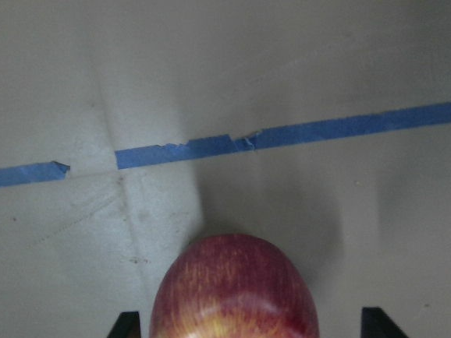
### Is the apple less than 10 mm from the gripper's fingertips?
(A) No (B) Yes
(A) No

